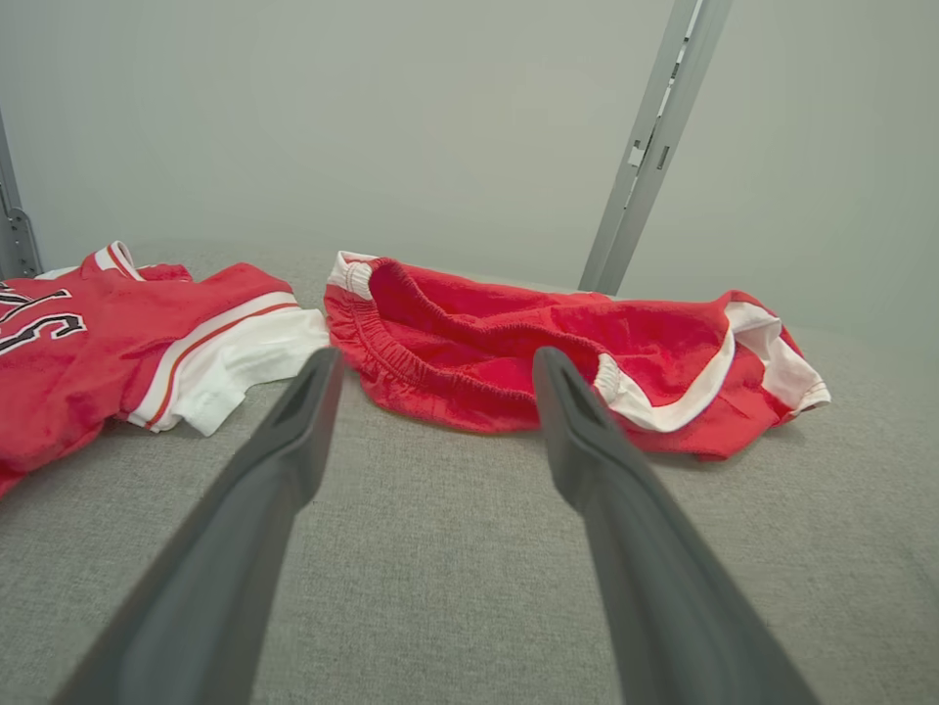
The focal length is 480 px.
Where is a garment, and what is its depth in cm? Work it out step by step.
Position in the image: (481, 334)
Edges: (333, 337), (825, 385)
Size in pixels = √((825 − 333)² + (385 − 337)²) = 494 px
True size ≈ 33.8 cm
Depth = focal length × true size ÷ size in pixels = 480 × 33.8 ÷ 494 = 32.8 cm
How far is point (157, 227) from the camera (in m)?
0.809
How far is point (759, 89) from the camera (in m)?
0.684
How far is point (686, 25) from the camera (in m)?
0.650
